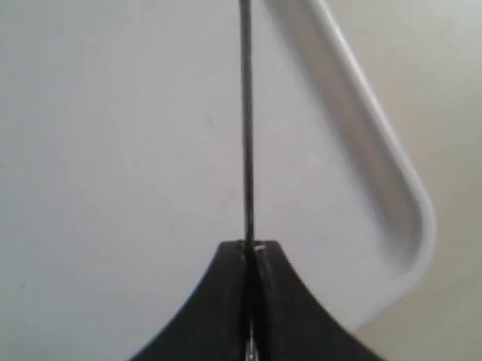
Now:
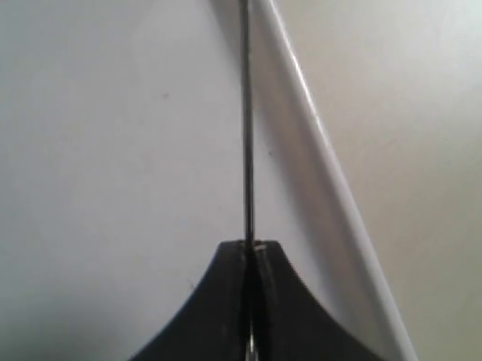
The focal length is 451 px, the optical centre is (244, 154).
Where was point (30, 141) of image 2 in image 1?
[65, 9]
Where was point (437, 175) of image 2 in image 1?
[431, 22]
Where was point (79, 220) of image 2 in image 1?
[107, 67]
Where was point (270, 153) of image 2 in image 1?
[261, 10]
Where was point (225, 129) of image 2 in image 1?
out of view
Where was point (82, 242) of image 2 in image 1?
[111, 83]
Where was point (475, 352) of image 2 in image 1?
out of view
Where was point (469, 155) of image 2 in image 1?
[465, 2]
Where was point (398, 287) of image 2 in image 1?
[397, 122]
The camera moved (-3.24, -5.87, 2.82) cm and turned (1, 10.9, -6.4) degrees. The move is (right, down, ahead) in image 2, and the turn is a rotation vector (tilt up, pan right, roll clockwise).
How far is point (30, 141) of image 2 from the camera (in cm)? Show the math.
In image 1: (65, 9)
Lens distortion: small
With the camera's turn undone = (65, 9) rotated by (-1, -10.9, 6.4) degrees = (-23, -22)
Disparity in y = -22 − 141 = -163 px
Pixels from centre = -22 − 154 = -176 px
Depth = (focal length × move down − pixels from centre × move ahead) ÷ disparity = (451 × (-5.87) − (-176) × 2.82) ÷ (-163) = (-2647.37 − (-496.32)) ÷ (-163) = -2151.05 ÷ (-163) = 13.2 cm
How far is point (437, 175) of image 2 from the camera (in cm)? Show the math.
In image 1: (431, 22)
Lens distortion: small
With the camera's turn undone = (431, 22) rotated by (-1, -10.9, 6.4) degrees = (348, 54)
Disparity in y = 54 − 175 = -121 px
Pixels from centre = 54 − 154 = -100 px
Depth = (focal length × move down − pixels from centre × move ahead) ÷ disparity = (451 × (-5.87) − (-100) × 2.82) ÷ (-121) = (-2647.37 − (-282)) ÷ (-121) = -2365.37 ÷ (-121) = 19.5 cm
